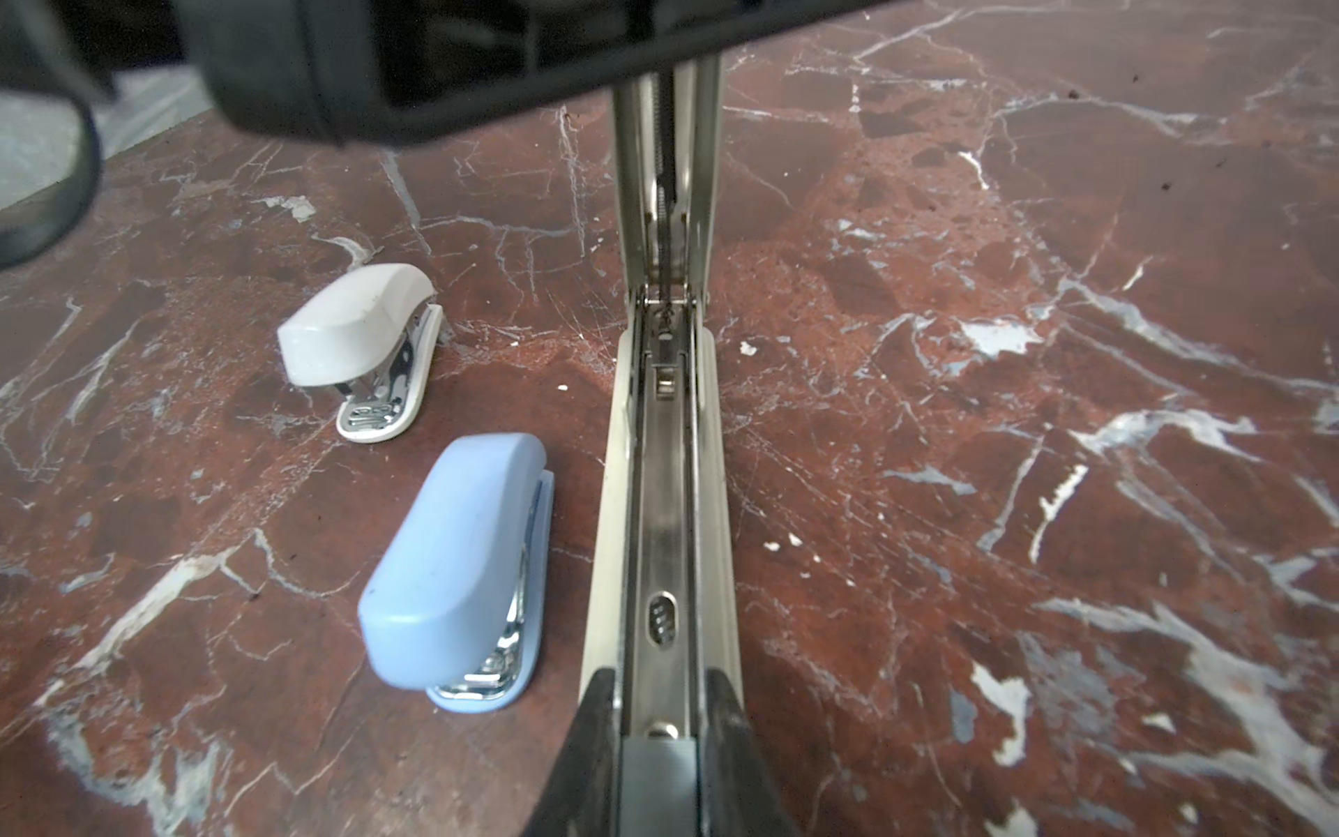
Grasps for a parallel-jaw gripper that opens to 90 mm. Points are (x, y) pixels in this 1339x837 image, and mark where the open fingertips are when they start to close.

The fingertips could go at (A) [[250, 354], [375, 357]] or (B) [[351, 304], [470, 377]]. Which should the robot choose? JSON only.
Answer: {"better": "B", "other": "finger_hits_object"}

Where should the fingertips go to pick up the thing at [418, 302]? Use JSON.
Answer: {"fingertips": [[290, 389], [470, 375]]}

